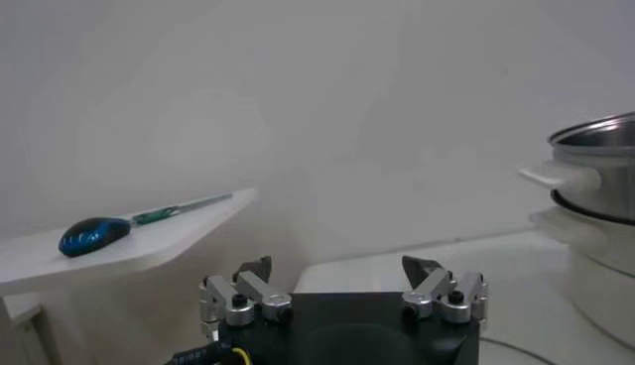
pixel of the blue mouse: column 93, row 237
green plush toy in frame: no
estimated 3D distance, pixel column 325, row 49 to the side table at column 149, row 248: 47.2 cm
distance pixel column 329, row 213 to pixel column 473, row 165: 30.8 cm
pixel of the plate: plate not found
